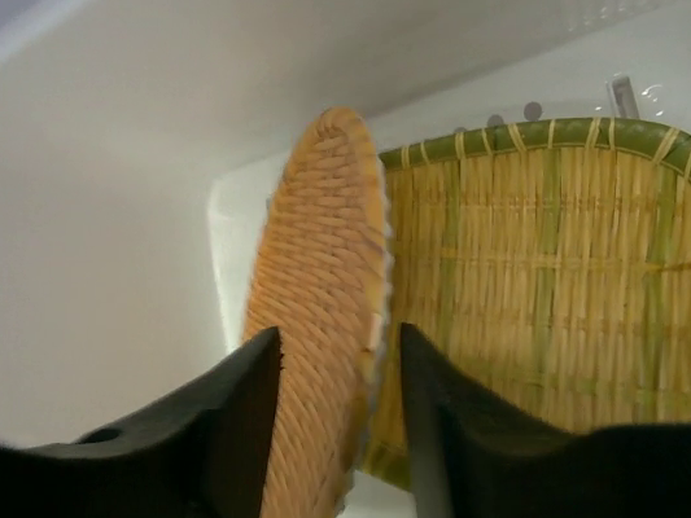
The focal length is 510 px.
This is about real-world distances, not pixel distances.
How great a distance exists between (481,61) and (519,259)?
0.101 metres

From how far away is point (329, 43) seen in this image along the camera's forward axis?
0.736ft

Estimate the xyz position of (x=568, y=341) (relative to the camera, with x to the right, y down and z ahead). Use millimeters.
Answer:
(98, 36, 220)

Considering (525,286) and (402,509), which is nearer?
(525,286)

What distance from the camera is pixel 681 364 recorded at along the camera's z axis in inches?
7.79

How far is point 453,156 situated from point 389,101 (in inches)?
2.56

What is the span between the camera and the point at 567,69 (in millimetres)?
242

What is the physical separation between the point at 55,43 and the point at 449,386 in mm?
203

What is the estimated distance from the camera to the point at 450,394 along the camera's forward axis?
91 millimetres

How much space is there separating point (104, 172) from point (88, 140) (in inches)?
0.82

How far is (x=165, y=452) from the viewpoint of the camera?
0.063m

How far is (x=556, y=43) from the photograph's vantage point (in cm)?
24.1

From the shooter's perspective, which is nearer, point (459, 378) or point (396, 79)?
point (459, 378)

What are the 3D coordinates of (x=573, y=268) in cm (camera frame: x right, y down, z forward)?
(9.8, 0.4, 21.8)

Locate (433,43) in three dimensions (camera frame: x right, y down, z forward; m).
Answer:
(0.040, -0.099, 0.234)

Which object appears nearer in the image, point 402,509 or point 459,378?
point 459,378

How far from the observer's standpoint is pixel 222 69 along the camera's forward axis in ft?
0.759

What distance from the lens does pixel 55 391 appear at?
9.20 inches

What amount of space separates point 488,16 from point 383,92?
0.222 feet

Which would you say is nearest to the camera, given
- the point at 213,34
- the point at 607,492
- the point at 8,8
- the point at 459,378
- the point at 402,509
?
the point at 607,492

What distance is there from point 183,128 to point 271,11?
0.101 meters

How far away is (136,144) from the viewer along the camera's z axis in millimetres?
276

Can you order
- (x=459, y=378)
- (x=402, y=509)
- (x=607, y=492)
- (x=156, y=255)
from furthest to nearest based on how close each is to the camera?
(x=156, y=255), (x=402, y=509), (x=459, y=378), (x=607, y=492)
